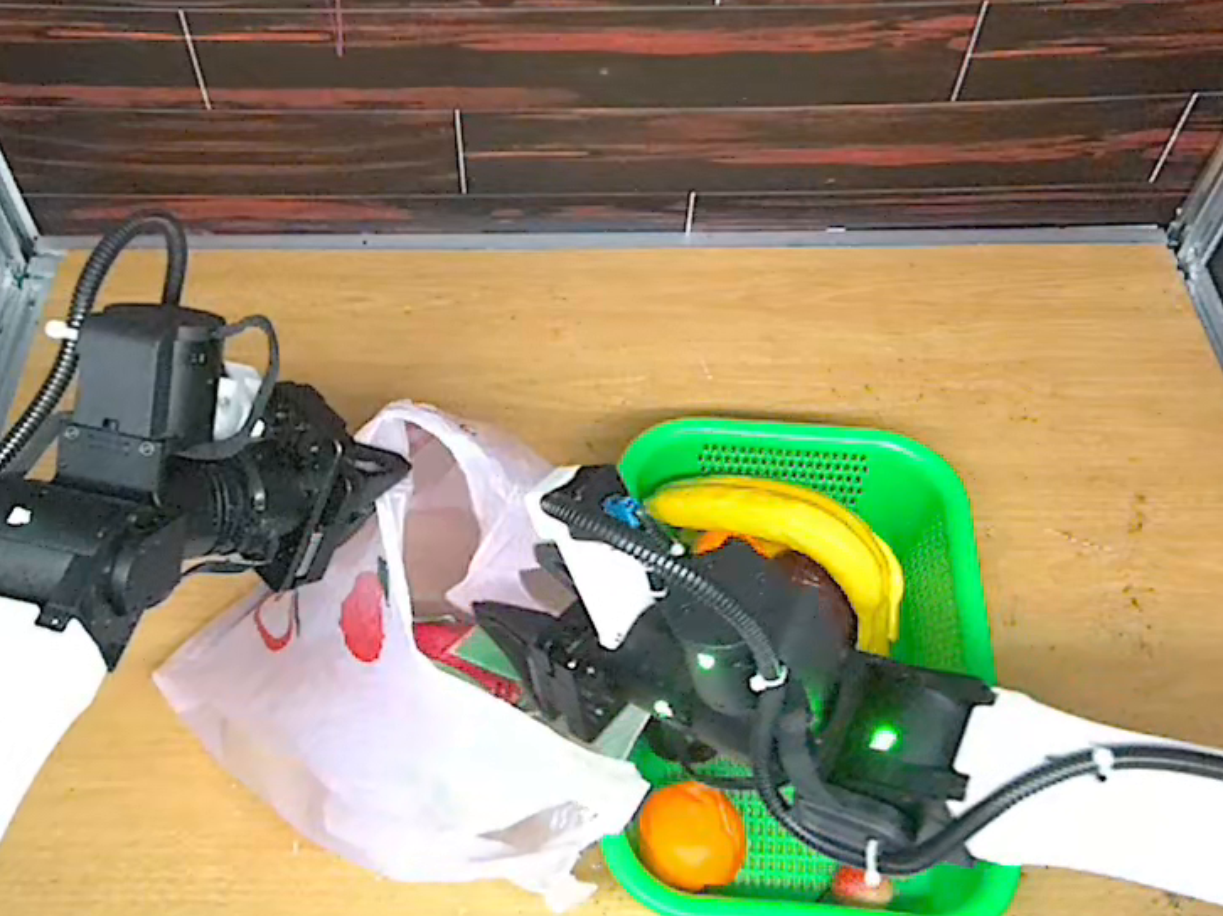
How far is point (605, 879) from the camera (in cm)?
76.9
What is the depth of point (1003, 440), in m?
1.057
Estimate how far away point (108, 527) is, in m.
0.512
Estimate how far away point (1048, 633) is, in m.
0.960
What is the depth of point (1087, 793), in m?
0.507
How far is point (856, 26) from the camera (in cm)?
104.9
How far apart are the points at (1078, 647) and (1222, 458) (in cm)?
26.5
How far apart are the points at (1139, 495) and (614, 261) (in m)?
0.523
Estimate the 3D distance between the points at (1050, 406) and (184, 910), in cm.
81.6
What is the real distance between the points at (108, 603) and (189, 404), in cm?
10.5
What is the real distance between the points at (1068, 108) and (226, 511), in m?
0.874
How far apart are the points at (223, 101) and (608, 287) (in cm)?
39.4
